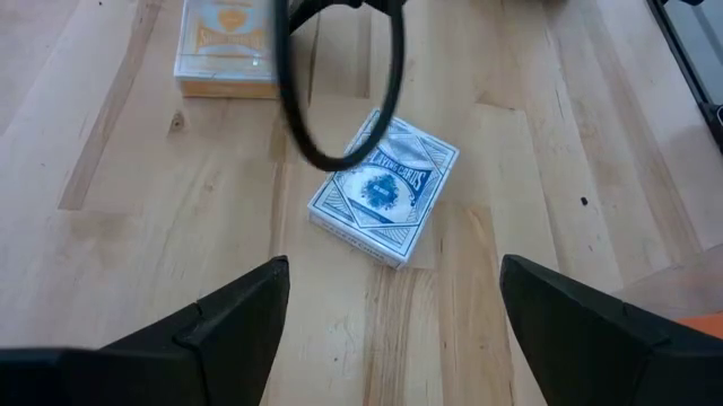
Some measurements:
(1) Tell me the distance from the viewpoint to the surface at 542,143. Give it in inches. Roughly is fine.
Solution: Roughly 11 in.
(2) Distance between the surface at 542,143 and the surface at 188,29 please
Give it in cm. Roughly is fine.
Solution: 28 cm or so.
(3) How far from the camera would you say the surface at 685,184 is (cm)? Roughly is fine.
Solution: It's roughly 30 cm from the lens.
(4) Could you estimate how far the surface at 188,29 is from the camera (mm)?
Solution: The depth is 255 mm.
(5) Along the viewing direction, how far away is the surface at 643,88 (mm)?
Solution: Somewhere near 342 mm.
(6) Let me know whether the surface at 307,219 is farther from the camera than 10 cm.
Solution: Yes
